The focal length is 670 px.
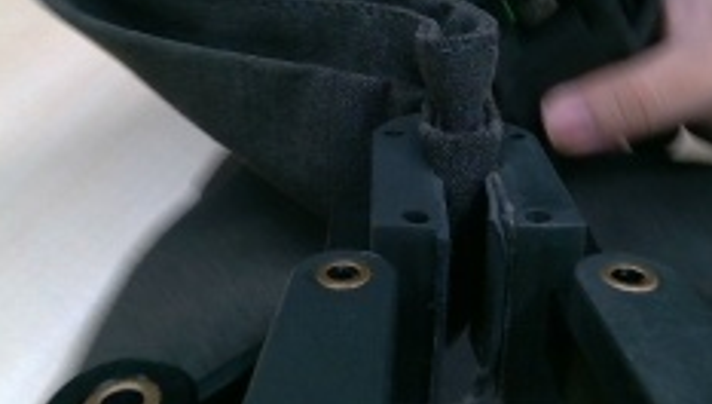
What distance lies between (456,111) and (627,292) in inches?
1.40

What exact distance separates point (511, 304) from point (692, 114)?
15.4 cm

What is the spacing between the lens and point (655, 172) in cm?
26.7

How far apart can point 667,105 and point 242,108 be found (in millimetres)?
129

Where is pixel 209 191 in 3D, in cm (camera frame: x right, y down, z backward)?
(-5.9, -0.5, -27.5)

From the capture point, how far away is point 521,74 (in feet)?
0.664

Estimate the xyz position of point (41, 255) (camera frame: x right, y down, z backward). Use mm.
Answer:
(-117, 19, -257)

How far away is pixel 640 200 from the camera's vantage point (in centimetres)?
25.9

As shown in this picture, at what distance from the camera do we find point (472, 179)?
0.095m

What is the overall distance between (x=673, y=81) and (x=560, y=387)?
14.9 centimetres

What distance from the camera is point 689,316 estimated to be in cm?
6.6

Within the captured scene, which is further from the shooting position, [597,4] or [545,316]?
[597,4]

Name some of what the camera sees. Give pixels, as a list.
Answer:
- garment [252, 62]

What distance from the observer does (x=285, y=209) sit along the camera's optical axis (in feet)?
0.880

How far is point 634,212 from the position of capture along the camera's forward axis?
25.6 cm

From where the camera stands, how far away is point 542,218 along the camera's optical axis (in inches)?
3.27

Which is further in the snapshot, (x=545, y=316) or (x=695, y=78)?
(x=695, y=78)

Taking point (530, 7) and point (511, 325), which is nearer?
point (511, 325)
